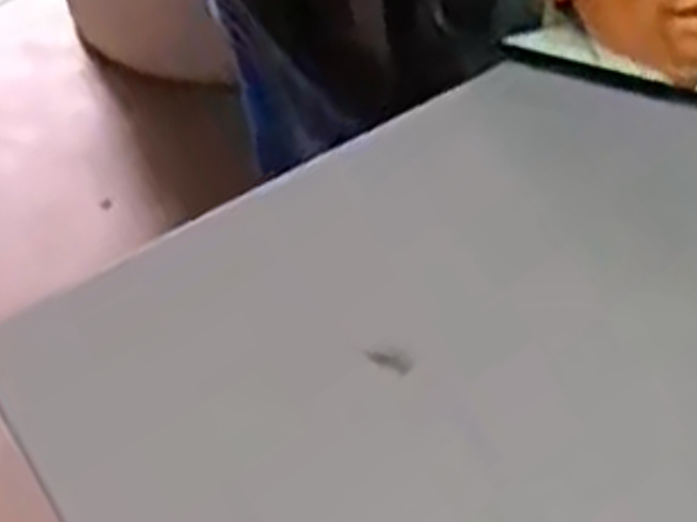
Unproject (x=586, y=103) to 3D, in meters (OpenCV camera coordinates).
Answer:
(0.069, -0.046, 0.432)

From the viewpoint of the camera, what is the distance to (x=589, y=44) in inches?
17.39

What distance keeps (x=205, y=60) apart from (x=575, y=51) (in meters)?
0.863

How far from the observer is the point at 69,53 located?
1.299m

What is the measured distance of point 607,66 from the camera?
1.438 feet

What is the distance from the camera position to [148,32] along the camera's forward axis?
4.082ft

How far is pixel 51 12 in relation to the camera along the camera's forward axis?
1.291 m

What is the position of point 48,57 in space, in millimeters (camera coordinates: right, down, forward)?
(-260, -177, 1322)

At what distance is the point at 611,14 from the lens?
1.430ft

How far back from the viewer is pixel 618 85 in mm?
437

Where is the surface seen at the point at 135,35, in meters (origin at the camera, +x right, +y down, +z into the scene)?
(-0.176, -0.187, 1.249)

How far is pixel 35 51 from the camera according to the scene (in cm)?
131.9

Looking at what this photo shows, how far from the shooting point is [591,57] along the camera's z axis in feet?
1.448
